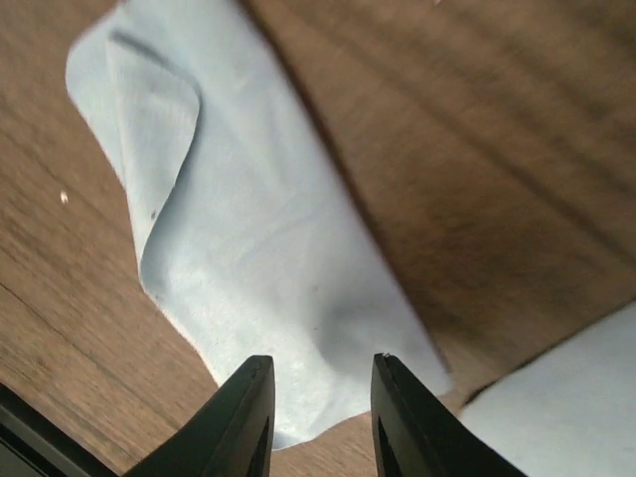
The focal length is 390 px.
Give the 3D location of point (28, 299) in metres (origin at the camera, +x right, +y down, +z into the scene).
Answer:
(-0.107, 0.023, 0.143)

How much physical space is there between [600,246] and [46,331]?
0.598 ft

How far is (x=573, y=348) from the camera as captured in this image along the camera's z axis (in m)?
0.101

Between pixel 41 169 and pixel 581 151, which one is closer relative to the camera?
pixel 581 151

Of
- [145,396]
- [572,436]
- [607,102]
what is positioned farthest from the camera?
[145,396]

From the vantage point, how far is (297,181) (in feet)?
0.348

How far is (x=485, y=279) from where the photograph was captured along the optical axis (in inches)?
4.04

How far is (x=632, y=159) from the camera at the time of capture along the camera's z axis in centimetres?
8.8

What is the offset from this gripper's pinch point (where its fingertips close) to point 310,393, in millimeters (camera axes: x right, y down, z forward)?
(-3, 14, 27)

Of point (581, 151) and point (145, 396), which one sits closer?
point (581, 151)

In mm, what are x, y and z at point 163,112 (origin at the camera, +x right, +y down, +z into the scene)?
(-44, -36, 110)

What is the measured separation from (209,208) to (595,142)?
0.332 feet

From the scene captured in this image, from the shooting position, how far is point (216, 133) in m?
0.109

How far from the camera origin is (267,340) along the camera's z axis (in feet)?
0.400

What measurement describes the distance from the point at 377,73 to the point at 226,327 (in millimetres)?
87

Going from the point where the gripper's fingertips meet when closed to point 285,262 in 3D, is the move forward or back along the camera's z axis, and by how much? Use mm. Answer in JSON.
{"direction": "forward", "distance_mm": 19}

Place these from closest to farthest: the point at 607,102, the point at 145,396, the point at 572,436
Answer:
the point at 607,102 → the point at 572,436 → the point at 145,396

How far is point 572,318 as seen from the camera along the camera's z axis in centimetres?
10.0

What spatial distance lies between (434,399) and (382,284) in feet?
0.138

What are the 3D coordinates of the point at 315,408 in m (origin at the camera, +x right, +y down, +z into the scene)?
(0.000, 0.054, 0.123)

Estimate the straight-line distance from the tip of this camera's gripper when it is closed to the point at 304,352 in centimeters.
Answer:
2.5

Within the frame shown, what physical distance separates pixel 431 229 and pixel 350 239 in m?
0.022

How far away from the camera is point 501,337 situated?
10.6cm

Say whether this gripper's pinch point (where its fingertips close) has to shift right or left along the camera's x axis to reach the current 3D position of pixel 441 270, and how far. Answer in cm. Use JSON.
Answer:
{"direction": "right", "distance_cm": 3.2}

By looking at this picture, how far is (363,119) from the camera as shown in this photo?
10.0cm

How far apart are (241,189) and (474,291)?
0.231 feet
